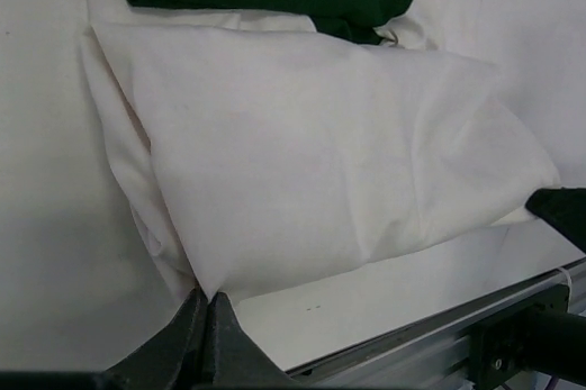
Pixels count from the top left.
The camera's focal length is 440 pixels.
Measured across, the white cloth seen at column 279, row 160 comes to 0.116 meters.
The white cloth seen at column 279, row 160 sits 0.179 meters from the camera.
